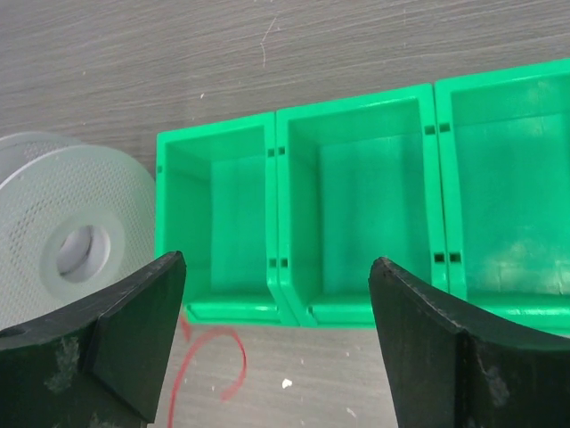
Q: How far off is the point at (451, 191) from whoever took this picture in m? Return JSON.
A: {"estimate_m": 0.257}
Q: Distance between the point at (242, 268) and the point at (156, 36) please
(in m) Return JSON.
A: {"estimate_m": 0.313}
Q: Please identify which of the point at (77, 129) and the point at (428, 207) is nearest the camera. Return JSON.
A: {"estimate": "point at (428, 207)"}
Q: Distance of the point at (428, 207) relative to the point at (190, 170) in m? Return JSON.
A: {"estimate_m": 0.231}
Q: Estimate the distance from the camera to the point at (190, 170). (in m) Return JSON.
A: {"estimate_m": 0.384}
Q: What's the distance to the point at (242, 268) from the camera position in m? Return JSON.
A: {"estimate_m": 0.394}
Q: Please tell me the depth of the point at (156, 36) as seen from the camera. (in m) Return JSON.
A: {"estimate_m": 0.479}
Q: Is the point at (84, 254) in excess of 0.6 m from the lens? Return JSON.
A: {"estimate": false}
